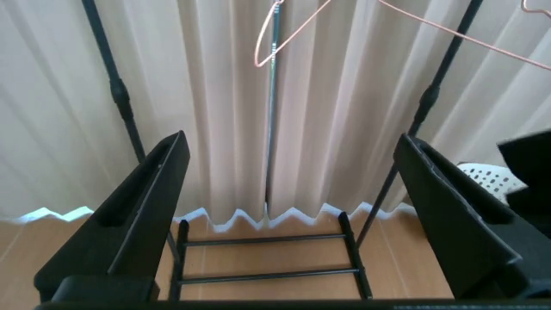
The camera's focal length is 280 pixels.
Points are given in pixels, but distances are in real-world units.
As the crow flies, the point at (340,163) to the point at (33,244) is 139.4 cm.
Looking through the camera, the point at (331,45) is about 78.8 cm away.
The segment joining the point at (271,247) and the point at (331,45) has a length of 87.8 cm.
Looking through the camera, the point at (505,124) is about 106.3 cm away.
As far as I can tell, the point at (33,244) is 123.1 cm from the camera.
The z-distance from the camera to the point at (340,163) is 119.8 cm.
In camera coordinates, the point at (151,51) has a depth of 76.7 cm.
